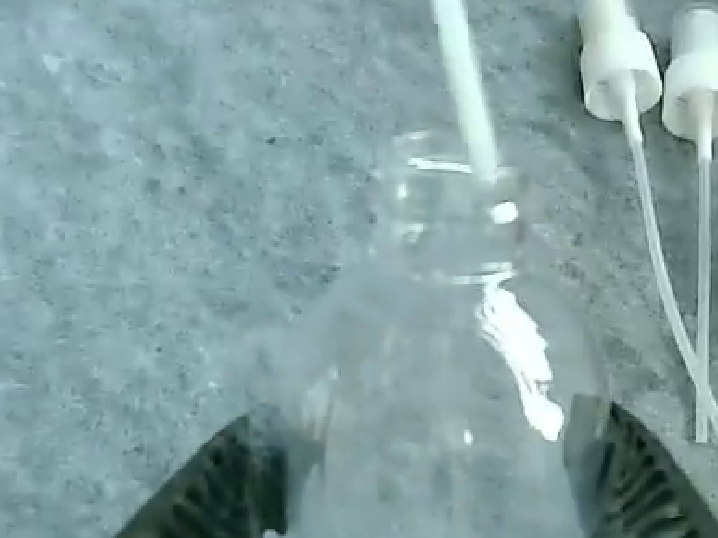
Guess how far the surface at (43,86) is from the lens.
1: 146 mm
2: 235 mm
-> 2: 235 mm
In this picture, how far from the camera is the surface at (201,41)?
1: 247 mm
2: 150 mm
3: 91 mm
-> 1: 247 mm
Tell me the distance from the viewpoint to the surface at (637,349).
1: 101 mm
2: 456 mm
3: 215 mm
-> 3: 215 mm
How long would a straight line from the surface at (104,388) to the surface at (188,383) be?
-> 18 mm.
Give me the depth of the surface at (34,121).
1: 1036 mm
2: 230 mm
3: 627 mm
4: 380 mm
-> 2: 230 mm
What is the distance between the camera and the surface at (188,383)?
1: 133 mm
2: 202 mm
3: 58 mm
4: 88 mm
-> 2: 202 mm
